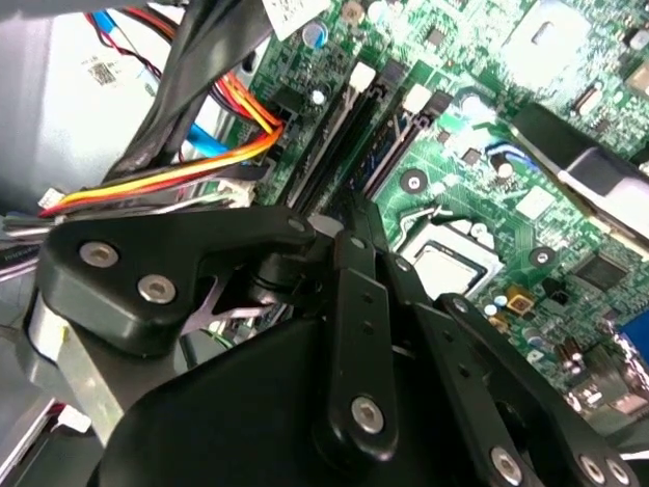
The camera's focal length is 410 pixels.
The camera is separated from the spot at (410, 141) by 16.7 cm.
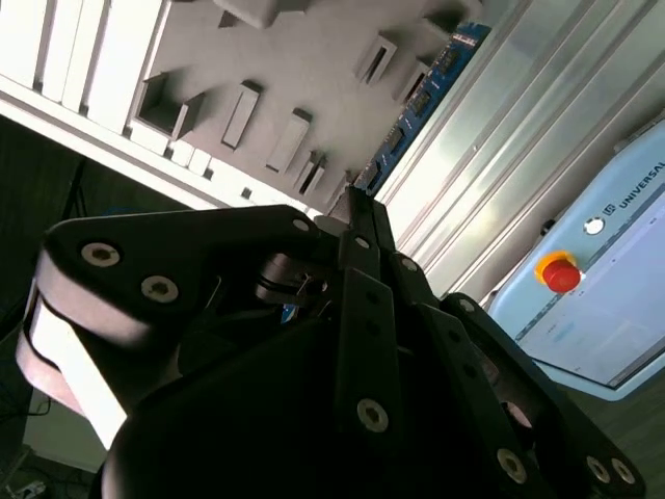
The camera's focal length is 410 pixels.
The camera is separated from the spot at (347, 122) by 35.1 cm.
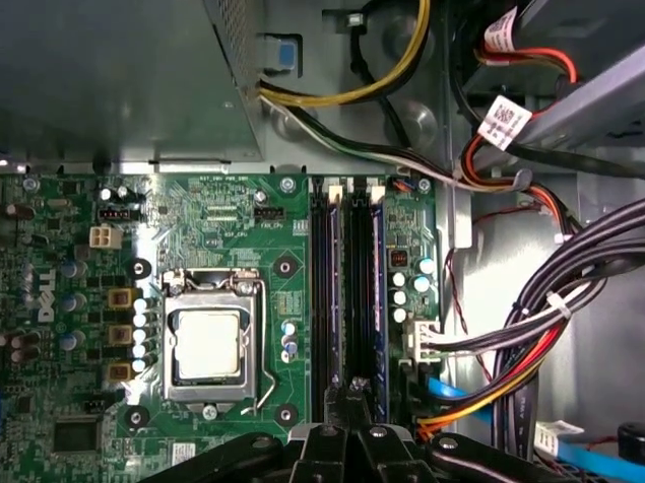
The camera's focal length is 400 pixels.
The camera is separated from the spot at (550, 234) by 23.7 cm.
